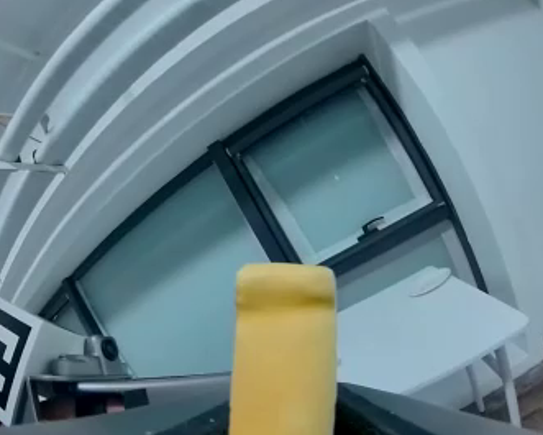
1. Estimate the distance that separates the slice at (282, 409) and the plate at (427, 283).
1) 0.476 m
2) 0.887 m
2
2. Need depth of the plate at (427, 283) from the camera.
1) 1.292 m
2) 0.743 m
2
3. need distance point (169, 176) to point (266, 99)
1) 1.300 m
2) 0.363 m
3) 0.687 m
4) 2.462 m
3
